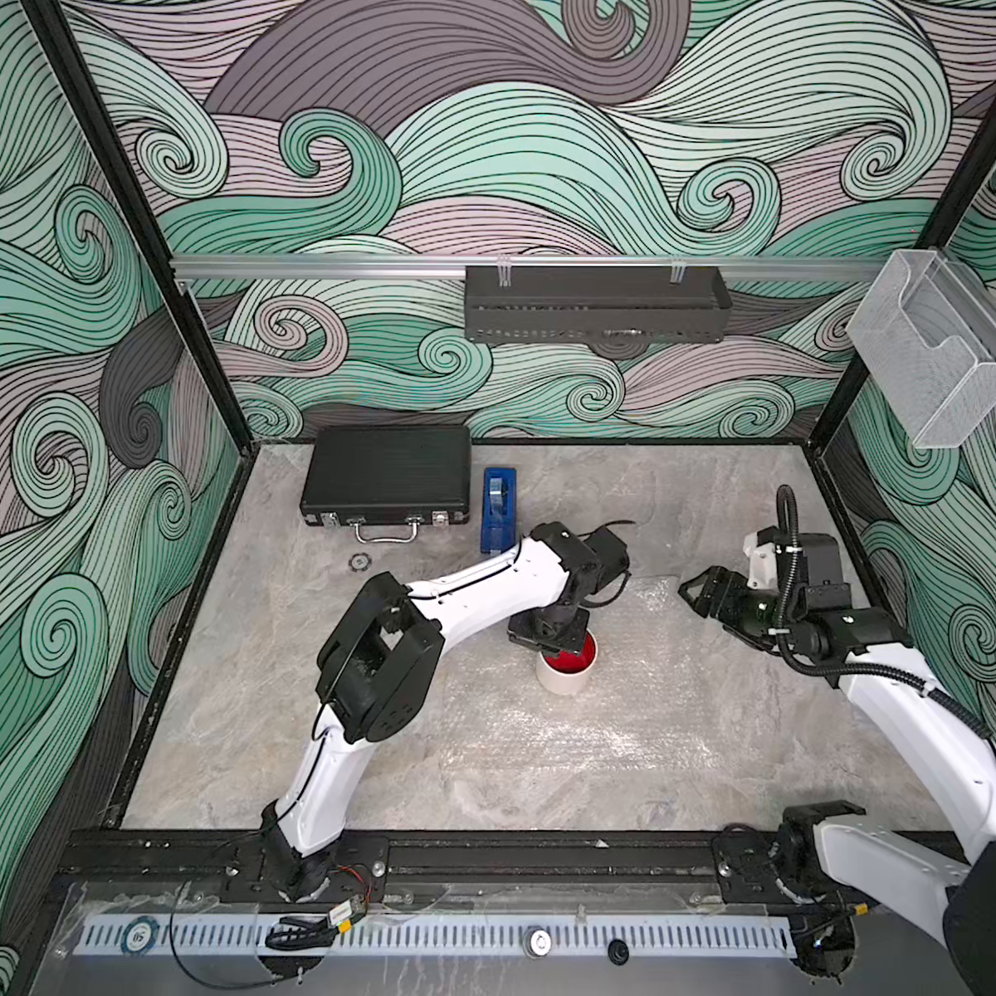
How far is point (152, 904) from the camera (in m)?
0.729
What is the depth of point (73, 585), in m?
0.795
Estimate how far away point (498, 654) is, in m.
0.936
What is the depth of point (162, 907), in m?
0.723
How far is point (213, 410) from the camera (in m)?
1.167
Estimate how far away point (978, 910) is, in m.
0.418
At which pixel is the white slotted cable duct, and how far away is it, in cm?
(362, 937), 70.8 cm
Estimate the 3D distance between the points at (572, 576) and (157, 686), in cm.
73.3
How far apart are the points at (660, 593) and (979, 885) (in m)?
0.591
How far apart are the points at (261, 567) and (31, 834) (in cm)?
45.5
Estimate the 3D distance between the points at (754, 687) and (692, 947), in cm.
35.0
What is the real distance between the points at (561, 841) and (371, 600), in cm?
47.4
